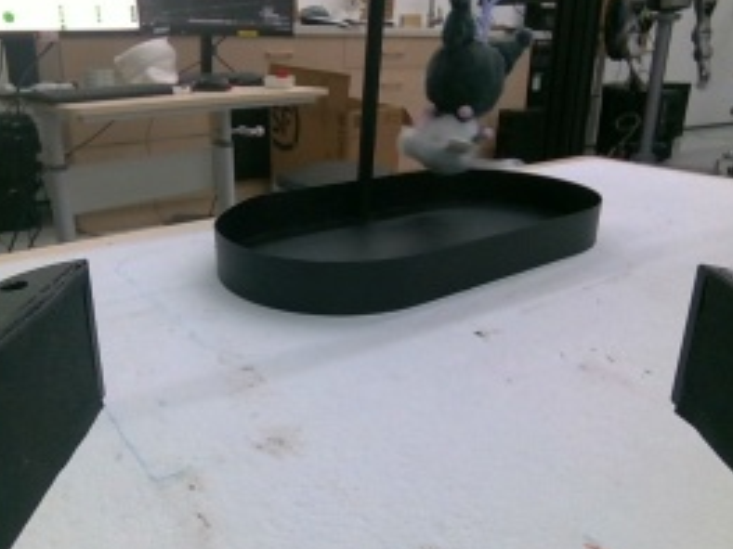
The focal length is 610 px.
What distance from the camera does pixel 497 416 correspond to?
0.783ft

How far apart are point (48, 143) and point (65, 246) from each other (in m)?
1.371

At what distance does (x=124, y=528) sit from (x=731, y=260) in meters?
0.403

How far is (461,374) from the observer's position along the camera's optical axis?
0.267 m

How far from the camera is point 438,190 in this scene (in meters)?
0.523

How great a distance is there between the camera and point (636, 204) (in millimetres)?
553

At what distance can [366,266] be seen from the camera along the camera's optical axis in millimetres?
310

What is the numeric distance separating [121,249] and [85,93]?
119.4 cm

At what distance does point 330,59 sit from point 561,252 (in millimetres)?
2419

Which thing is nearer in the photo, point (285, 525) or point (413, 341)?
point (285, 525)

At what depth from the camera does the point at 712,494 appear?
0.203m

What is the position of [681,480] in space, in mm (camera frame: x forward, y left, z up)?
(208, -104, -68)

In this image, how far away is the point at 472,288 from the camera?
35.7 cm

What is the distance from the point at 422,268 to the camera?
326mm

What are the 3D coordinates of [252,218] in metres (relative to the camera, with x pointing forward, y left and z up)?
(0.415, 0.080, 0.039)

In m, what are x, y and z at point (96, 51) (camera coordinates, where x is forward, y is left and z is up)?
(1.763, 0.823, 0.679)

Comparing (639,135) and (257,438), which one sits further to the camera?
(639,135)

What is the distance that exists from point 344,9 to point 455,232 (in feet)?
9.076

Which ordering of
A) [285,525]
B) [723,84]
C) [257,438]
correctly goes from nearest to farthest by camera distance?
[285,525] < [257,438] < [723,84]

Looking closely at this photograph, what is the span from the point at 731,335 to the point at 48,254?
468 millimetres

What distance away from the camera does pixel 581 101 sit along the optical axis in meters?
1.478

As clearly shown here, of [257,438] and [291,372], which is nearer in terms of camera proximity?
[257,438]

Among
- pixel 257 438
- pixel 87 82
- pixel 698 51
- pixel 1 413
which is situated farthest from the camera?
pixel 698 51
